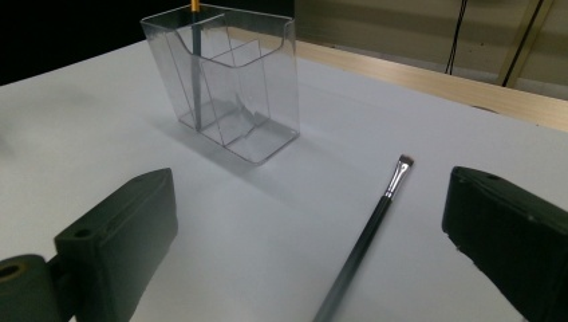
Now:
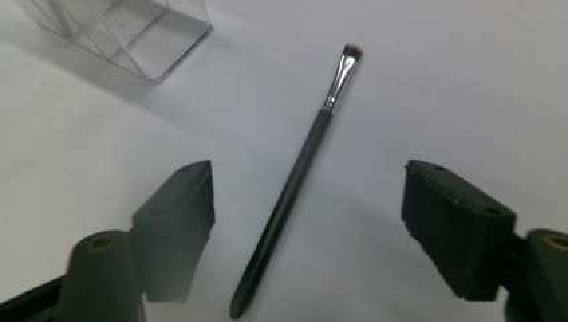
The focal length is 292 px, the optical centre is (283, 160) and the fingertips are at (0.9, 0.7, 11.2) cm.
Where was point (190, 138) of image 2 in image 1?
[280, 205]
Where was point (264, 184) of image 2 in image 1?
[337, 244]
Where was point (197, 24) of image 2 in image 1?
[290, 131]
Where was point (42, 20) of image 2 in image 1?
[184, 116]
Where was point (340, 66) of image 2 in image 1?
[397, 169]
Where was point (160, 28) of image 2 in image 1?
[262, 130]
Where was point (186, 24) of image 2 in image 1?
[282, 130]
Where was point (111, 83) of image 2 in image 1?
[223, 162]
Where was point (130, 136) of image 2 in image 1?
[235, 198]
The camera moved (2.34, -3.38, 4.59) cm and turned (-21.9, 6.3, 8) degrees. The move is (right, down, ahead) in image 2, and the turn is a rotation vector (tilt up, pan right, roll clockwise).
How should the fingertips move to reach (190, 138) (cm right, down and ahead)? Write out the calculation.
Match in image 1: (280, 205)
Lens distortion: small
Corrected for the turn = (280, 205) rotated by (21.9, -6.3, -8) degrees = (246, 94)
Shift in x = 246 - 190 = 56 px
Pixels from centre = 246 - 283 = -37 px
Depth = (focal length * move right - pixels from centre * move ahead) / shift = (292 * 2.34 - (-37) * 4.59) / 56 = (683.28 - (-169.83)) / 56 = 853.11 / 56 = 15.2 cm
Right of the camera = (x - centre x) * depth / focal length = (190 - 283) * 15.2 / 292 = -4.8 cm
Down from the camera = (y - centre y) * depth / focal length = (138 - 160) * 15.2 / 292 = -1.1 cm
Offset = (right, down, depth) - fingertips = (-4.8, -1.1, 15.2) - (0.9, 0.7, 11.2) = (-5.7, -1.8, 4.0) cm
Between the fingers? no
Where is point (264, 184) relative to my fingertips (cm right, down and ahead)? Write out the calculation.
Match in image 1: (337, 244)
Lens distortion: small
Corrected for the turn = (337, 244) rotated by (21.9, -6.3, -8) degrees = (306, 124)
Shift in y = 124 - 184 = -60 px
Pixels from centre = 124 - 160 = -36 px
Depth = (focal length * move down - pixels from centre * move ahead) / shift = (292 * (-3.38) - (-36) * 4.59) / (-60) = (-986.96 - (-165.24)) / (-60) = -821.72 / (-60) = 13.7 cm
Right of the camera = (x - centre x) * depth / focal length = (264 - 283) * 13.7 / 292 = -0.9 cm
Down from the camera = (y - centre y) * depth / focal length = (184 - 160) * 13.7 / 292 = 1.1 cm
Offset = (right, down, depth) - fingertips = (-0.9, 1.1, 13.7) - (0.9, 0.7, 11.2) = (-1.8, 0.4, 2.5) cm
Between the fingers? no
